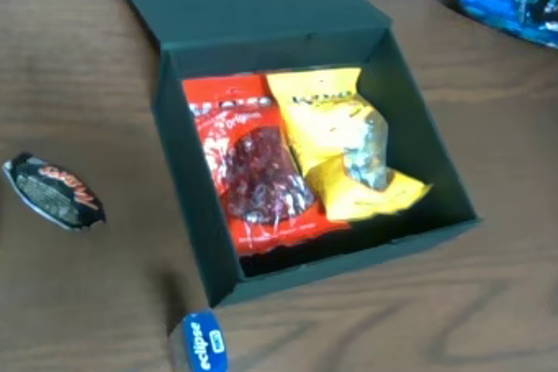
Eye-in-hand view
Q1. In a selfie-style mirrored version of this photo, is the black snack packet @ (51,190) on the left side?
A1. no

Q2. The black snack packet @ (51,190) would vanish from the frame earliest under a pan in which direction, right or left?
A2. right

